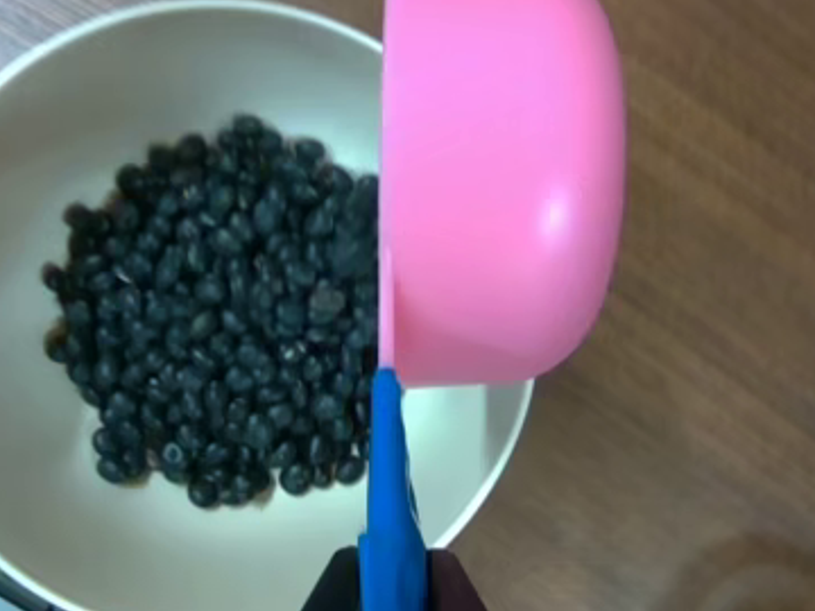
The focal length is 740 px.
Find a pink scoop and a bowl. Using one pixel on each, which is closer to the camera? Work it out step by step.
Pink scoop: at (503, 161), depth ~ 11.3 cm
Bowl: at (170, 569), depth ~ 21.2 cm
Compare the depths: 11.3 < 21.2
Answer: pink scoop
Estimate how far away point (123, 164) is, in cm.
24.1
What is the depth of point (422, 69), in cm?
11.3
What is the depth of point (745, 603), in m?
0.31
